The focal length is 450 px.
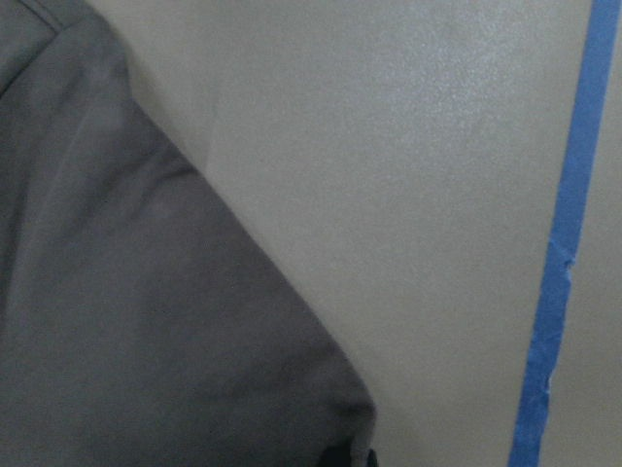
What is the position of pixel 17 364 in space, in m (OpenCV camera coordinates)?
(-0.104, 0.047, 0.158)

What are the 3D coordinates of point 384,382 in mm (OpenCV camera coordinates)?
(25, 52, 156)

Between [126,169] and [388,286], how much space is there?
104 millimetres

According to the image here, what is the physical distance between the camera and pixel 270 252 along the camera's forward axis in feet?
0.53

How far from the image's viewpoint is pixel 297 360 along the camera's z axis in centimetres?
15.6

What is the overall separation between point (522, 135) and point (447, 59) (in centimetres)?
3.8

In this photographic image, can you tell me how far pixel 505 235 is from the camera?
0.16 meters

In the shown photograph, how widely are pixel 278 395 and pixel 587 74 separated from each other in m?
0.16

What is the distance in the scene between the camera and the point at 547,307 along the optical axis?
0.15 meters

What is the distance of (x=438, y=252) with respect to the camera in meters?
0.16

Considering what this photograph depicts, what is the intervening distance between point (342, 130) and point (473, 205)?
5.4 centimetres

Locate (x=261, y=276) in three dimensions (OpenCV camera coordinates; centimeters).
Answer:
(-1.8, 1.6, 16.1)

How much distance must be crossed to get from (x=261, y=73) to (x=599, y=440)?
17.4cm

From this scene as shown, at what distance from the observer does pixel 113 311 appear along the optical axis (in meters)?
0.16

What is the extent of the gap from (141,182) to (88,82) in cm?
4.2

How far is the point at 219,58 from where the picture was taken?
16.7 centimetres

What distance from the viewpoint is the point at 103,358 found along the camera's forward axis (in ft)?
0.52

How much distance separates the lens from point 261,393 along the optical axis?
15.5cm
